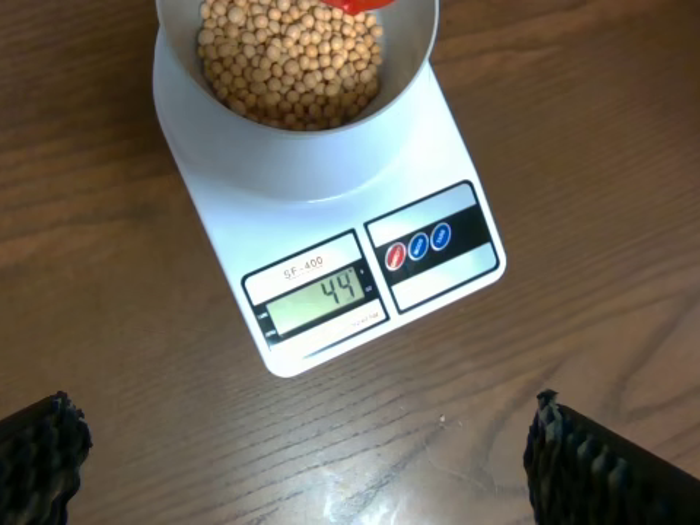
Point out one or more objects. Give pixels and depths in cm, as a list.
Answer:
- soybeans [293, 59]: 22.7 cm

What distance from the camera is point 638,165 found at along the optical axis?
323mm

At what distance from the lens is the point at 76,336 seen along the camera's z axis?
0.247 meters

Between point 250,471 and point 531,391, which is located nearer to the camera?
point 250,471

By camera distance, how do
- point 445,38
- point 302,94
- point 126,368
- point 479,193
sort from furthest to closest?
point 445,38, point 479,193, point 126,368, point 302,94

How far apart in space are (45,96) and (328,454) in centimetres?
25.8

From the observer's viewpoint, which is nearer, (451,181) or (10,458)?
(10,458)

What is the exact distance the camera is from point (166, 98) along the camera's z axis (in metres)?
0.228

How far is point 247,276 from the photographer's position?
247mm

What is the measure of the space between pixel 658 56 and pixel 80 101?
36.6 cm

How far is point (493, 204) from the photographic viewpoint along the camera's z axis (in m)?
0.301

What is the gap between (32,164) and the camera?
9.69 inches

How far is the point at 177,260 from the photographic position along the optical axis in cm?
26.0

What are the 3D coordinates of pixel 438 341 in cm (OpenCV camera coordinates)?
(5.2, 4.8, 29.0)

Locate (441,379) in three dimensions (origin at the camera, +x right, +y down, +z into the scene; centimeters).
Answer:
(5.4, 7.0, 28.9)

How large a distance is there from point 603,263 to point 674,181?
0.076 meters

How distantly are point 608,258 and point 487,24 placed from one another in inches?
6.61

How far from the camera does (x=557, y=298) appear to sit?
30.7 centimetres
